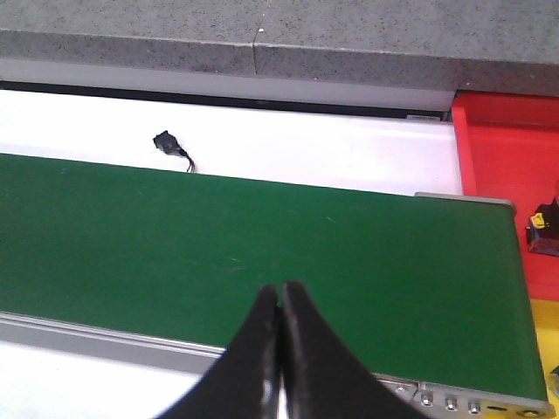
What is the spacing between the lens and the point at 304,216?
0.349 meters

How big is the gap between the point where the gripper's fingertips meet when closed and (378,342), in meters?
0.191

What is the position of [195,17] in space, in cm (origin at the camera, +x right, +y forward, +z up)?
(-9.3, 49.3, 20.7)

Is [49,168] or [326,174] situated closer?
[49,168]

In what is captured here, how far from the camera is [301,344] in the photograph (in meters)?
0.082

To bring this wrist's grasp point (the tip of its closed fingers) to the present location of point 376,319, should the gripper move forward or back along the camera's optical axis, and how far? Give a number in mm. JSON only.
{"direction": "forward", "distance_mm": 178}

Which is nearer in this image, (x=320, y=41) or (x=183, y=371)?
(x=183, y=371)

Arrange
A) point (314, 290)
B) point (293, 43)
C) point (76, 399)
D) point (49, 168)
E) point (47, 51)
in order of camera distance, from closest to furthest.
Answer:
point (314, 290), point (76, 399), point (49, 168), point (293, 43), point (47, 51)

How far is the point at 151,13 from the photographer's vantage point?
0.502 metres

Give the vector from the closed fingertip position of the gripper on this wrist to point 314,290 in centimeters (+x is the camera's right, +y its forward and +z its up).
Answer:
(2.4, 19.3, -3.4)

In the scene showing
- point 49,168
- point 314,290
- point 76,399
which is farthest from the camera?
point 49,168

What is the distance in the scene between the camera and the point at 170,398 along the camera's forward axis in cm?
33.6

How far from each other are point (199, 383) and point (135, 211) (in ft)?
1.010

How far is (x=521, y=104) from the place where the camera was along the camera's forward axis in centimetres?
46.4

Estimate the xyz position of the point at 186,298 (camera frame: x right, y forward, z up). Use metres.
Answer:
(-0.065, 0.310, -0.072)

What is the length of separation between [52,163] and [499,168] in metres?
0.444

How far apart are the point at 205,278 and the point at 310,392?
0.262 metres

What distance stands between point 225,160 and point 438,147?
239 millimetres

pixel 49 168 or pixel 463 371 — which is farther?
pixel 49 168

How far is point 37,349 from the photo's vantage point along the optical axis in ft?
1.188

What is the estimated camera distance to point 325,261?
32.3 centimetres

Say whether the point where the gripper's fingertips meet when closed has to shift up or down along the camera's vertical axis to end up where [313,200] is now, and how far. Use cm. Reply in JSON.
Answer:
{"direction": "up", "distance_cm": 3.1}

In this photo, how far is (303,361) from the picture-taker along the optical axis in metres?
0.076

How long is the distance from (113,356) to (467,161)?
36.5cm

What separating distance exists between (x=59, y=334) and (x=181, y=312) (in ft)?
0.300

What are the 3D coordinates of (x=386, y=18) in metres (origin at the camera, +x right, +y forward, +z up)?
(0.120, 0.475, 0.198)

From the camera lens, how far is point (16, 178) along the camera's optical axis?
388 millimetres
